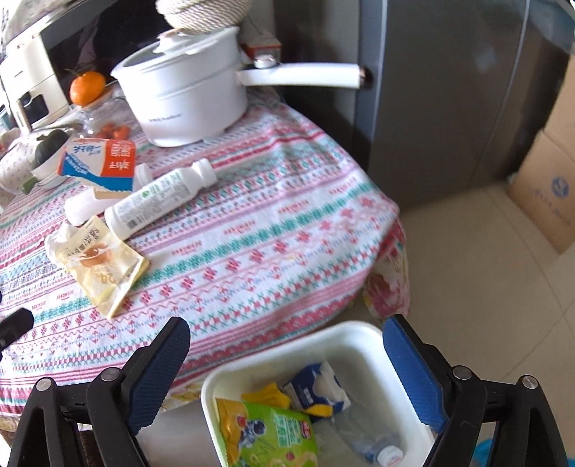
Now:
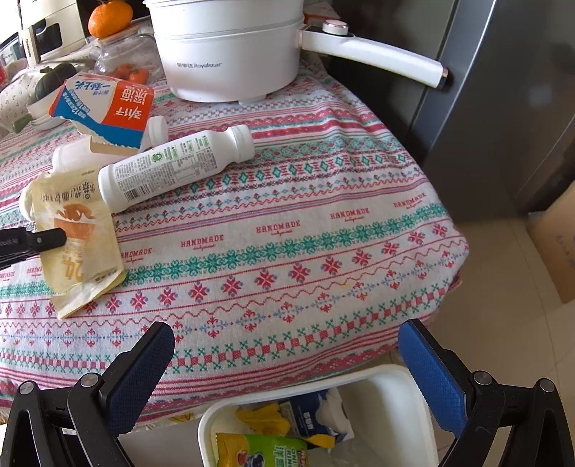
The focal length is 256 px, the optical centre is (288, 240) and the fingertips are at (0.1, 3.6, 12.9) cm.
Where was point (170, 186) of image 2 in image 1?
[159, 213]
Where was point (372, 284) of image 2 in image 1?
[311, 253]
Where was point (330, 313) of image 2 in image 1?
[280, 279]
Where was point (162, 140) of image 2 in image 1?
[147, 181]
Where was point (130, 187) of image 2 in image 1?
[130, 218]
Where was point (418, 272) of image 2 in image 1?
[349, 238]
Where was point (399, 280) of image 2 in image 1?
[333, 246]
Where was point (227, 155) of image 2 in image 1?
[196, 183]
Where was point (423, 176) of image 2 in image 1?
[355, 165]
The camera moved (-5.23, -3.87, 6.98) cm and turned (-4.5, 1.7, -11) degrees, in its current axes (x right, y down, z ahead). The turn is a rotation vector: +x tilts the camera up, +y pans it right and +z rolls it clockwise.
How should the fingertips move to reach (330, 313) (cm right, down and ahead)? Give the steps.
Match in image 1: (280, 279)
Lens distortion: small
With the camera's turn undone = (280, 279) rotated by (4.5, -1.7, 11) degrees = (267, 256)
Shift in x = 267 - 330 = -63 px
Pixels from centre = 267 - 288 = -21 px
Depth = (focal length * move right - pixels from centre * move ahead) / shift = (256 * (-5.23) - (-21) * 6.98) / (-63) = (-1338.88 - (-146.58)) / (-63) = -1192.3 / (-63) = 18.9 cm
Right of the camera ≈ 3.2 cm
Down from the camera ≈ 5.6 cm
From the fingertips = (right, down, depth) - fingertips = (3.2, 5.6, 18.9) - (0.1, 3.6, 12.9) = (3.1, 2.0, 6.0) cm
Is that point where the fingertips would close? no
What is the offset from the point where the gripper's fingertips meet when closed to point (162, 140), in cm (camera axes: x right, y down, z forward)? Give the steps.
Match in image 1: (147, 181)
Lens distortion: too large to triangulate
Depth by eye ≈ 25.7 cm
Right of the camera ≈ -14.8 cm
Down from the camera ≈ -11.6 cm
From the fingertips = (right, down, depth) - fingertips = (-14.8, -11.6, 25.7) - (0.1, 3.6, 12.9) = (-14.9, -15.2, 12.8) cm
Is that point where the fingertips would close? no
